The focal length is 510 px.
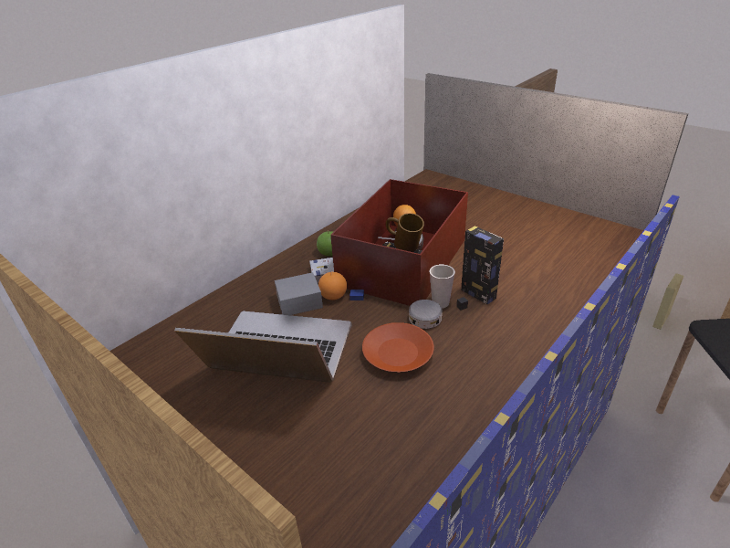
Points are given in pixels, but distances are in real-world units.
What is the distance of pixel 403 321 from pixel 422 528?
632 mm

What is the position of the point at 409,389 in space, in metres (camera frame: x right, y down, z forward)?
(0.098, 0.257, 1.141)

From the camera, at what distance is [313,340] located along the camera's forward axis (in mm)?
1270

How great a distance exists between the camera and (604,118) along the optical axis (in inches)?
61.75

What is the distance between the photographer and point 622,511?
1.75 m

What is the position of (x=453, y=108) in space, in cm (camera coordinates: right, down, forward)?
(32.6, -61.3, 190.2)

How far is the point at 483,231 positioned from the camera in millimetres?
1316

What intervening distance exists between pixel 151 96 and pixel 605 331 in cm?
131.6

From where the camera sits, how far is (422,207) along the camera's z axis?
1649mm

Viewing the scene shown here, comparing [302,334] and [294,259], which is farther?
[294,259]

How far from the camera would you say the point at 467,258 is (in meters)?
1.36

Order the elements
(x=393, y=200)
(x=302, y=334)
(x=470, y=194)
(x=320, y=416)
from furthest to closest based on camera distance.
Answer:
(x=470, y=194) → (x=393, y=200) → (x=302, y=334) → (x=320, y=416)

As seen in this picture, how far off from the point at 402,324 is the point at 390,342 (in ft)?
0.20

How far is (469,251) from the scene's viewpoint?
1.34 metres

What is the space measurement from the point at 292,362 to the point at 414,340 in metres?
0.32

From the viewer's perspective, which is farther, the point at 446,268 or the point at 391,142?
the point at 391,142

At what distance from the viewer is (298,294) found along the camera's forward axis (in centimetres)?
135.7
